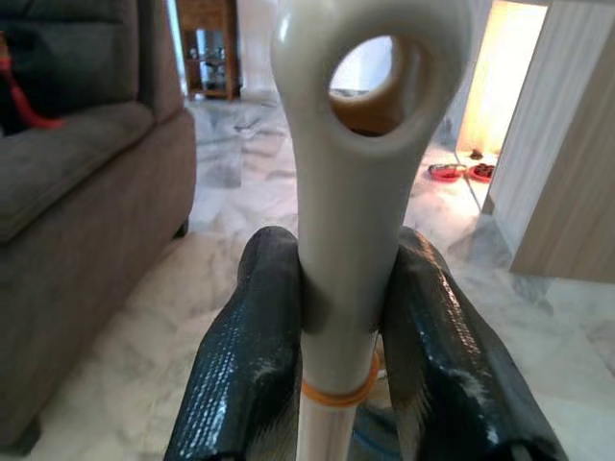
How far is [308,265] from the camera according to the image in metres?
0.080

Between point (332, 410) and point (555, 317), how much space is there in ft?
4.041

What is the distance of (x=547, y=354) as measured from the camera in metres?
0.993

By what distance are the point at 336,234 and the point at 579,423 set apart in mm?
1062

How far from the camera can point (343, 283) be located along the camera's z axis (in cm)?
7.9

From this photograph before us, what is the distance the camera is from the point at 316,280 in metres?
0.080

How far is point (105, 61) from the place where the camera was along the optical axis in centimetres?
89.0

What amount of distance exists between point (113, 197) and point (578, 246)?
1.293 m

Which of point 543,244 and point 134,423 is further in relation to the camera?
point 543,244

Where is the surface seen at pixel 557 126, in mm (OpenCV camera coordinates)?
(686, -283, 1083)

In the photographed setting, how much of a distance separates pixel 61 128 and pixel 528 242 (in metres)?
1.277

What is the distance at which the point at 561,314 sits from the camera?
112.1 centimetres

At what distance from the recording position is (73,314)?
0.818 metres

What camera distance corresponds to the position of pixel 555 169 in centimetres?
106.4

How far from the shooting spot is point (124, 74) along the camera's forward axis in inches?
36.57

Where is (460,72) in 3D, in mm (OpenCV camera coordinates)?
(25, -26, 66)

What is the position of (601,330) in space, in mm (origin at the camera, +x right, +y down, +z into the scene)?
(800, 282, 1073)

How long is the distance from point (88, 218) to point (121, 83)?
13.31 inches

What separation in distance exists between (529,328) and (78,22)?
134.6 cm

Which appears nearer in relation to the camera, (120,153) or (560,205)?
(120,153)

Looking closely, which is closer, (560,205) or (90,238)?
(90,238)
